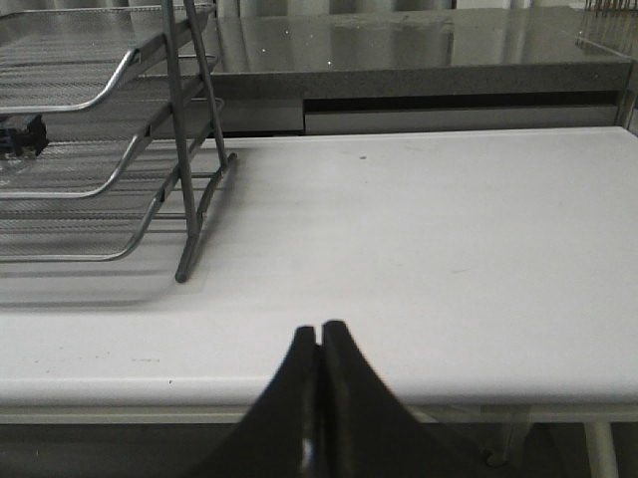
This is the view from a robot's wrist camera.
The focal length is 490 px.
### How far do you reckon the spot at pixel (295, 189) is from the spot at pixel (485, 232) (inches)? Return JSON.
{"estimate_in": 8.8}

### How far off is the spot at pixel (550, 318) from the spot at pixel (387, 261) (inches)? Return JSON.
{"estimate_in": 5.6}

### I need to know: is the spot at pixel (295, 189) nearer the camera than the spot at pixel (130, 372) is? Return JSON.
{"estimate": false}

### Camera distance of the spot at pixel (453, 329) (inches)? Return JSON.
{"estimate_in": 14.9}

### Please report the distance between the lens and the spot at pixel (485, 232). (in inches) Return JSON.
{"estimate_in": 19.5}

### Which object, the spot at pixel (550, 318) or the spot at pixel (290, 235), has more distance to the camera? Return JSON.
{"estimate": "spot at pixel (290, 235)"}

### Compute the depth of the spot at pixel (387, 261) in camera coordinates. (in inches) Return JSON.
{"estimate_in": 18.0}

